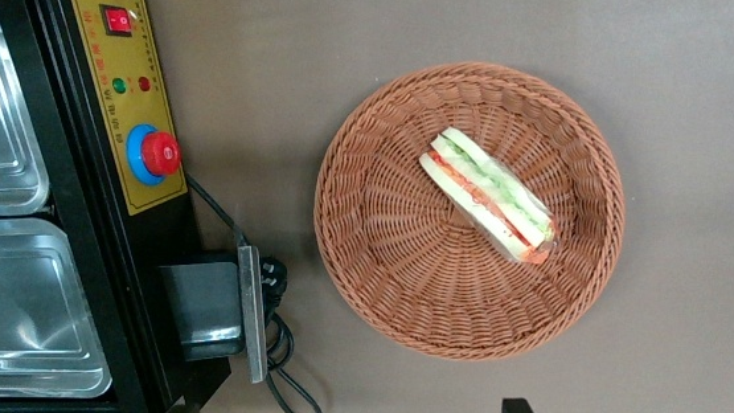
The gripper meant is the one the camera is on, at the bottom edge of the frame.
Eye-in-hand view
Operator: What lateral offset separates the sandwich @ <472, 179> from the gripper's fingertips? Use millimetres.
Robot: right 55 millimetres
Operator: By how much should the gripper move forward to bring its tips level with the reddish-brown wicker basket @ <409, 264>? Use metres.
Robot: 0.387 metres
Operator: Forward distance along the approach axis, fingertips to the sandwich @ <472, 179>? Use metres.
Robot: 0.296 metres
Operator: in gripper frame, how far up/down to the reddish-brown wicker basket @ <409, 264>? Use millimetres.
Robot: down 47 millimetres
